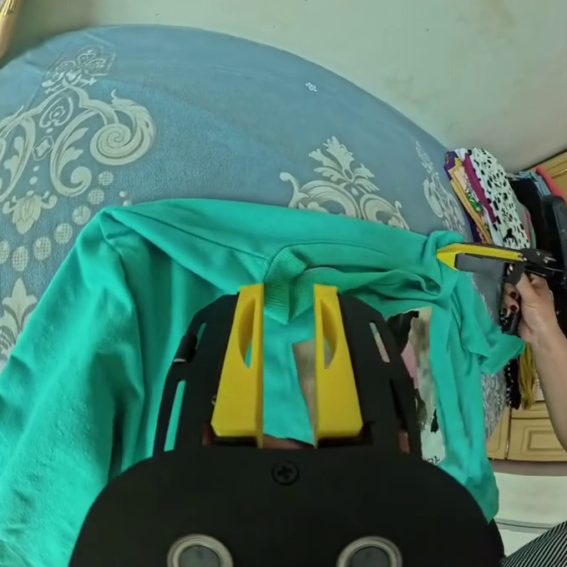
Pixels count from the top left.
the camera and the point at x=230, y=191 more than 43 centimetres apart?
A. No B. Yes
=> A
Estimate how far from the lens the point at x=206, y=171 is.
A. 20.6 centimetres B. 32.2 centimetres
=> B
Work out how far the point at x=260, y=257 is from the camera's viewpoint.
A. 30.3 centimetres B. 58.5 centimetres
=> A
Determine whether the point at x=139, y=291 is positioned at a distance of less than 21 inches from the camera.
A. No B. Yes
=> B
